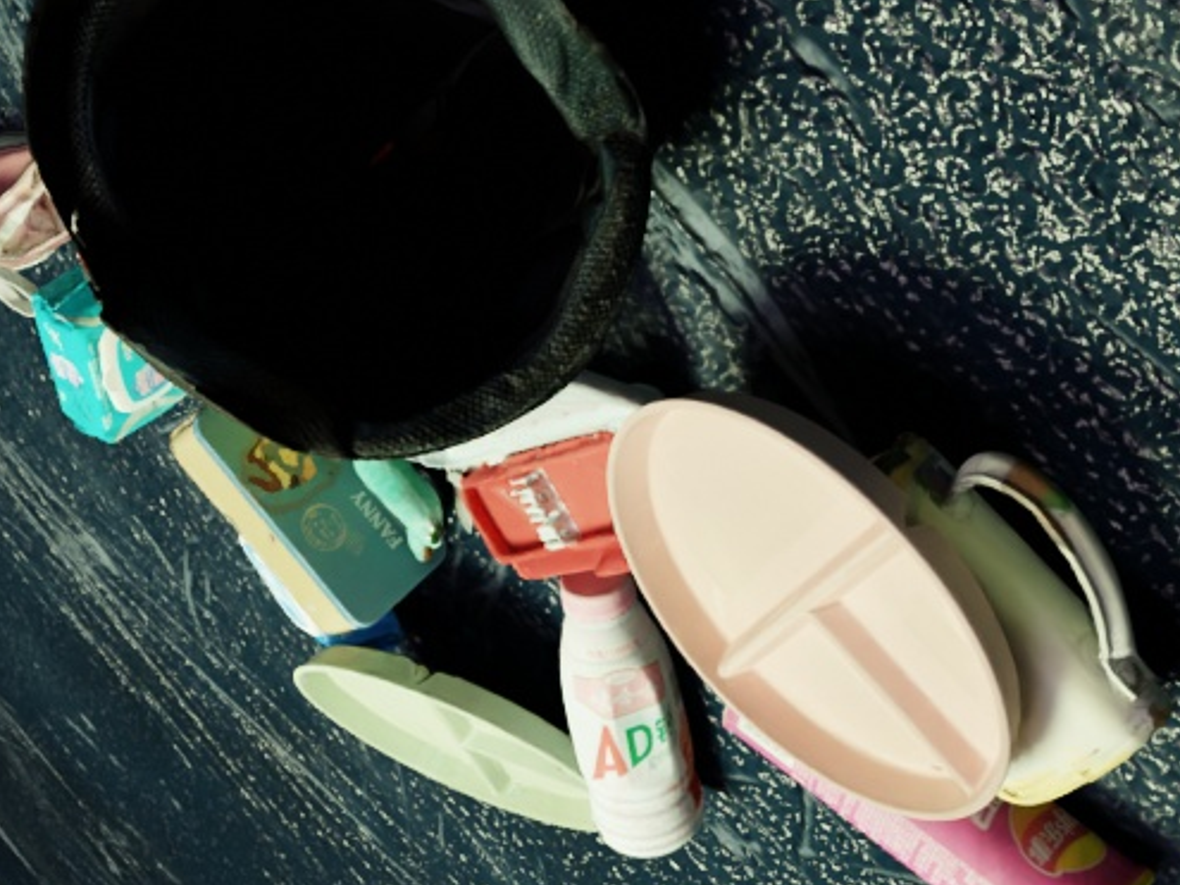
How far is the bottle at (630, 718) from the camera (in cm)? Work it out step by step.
Edge pixels: (599, 579), (652, 857)
True size ≈ 16.2 cm
Size in the image = √((652 − 599)² + (857 − 579)²) = 283 px
Focal length ≈ 2190 px
Distance = focal length × true size / size in the image = 2190 × 16.2 / 283 = 125.4 cm
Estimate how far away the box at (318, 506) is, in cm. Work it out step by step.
Edge pixels: (196, 404), (385, 617)
True size ≈ 17.7 cm
Size in the image = √((385 − 196)² + (617 − 404)²) = 285 px
Distance = focal length × true size / size in the image = 2190 × 17.7 / 285 = 136.0 cm
